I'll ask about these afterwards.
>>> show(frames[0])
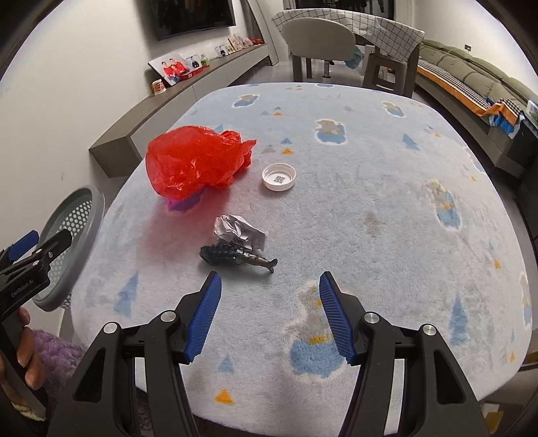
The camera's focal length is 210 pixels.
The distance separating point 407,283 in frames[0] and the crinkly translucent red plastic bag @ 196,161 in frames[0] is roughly 0.223 m.
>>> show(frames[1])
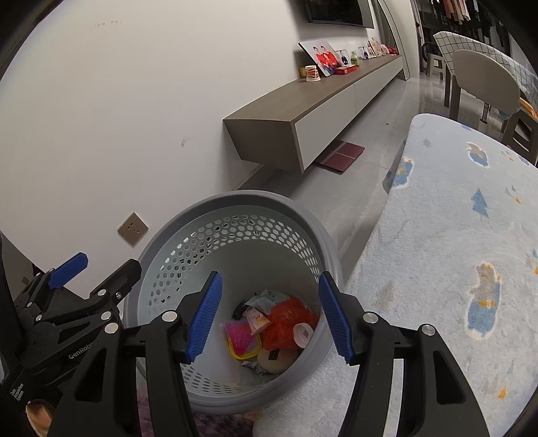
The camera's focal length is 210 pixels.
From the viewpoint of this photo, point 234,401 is 0.118 m away.
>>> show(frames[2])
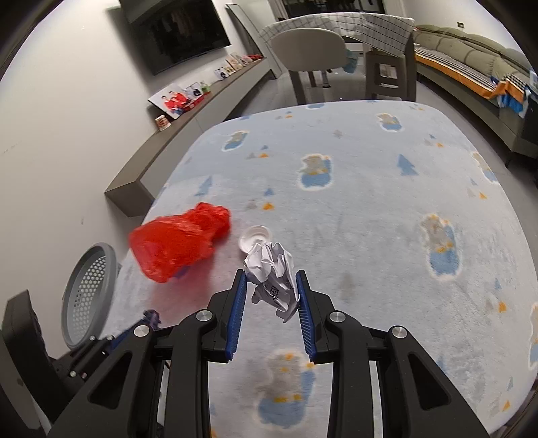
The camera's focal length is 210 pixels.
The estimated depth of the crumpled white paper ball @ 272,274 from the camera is 0.102 m.
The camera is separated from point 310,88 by 1.787 m.
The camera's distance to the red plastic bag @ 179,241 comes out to 0.186 m.
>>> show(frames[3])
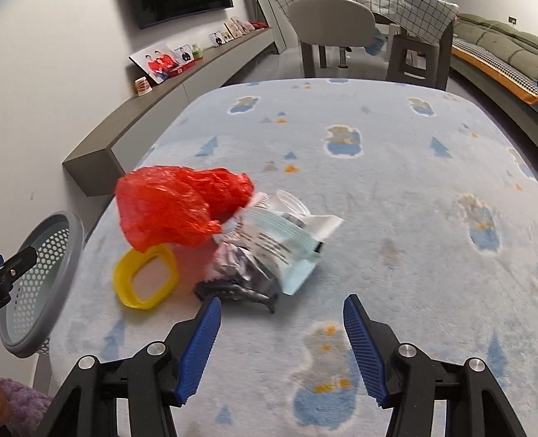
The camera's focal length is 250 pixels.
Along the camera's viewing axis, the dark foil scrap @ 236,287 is 0.187 m out.
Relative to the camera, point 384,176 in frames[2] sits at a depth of 0.260 m.
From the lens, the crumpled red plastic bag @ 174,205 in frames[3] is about 0.175 m away.
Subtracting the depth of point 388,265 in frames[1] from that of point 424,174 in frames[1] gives 0.054 m.
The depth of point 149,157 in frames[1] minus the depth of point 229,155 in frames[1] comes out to -0.241 m.
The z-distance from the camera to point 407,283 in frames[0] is 0.159 m.
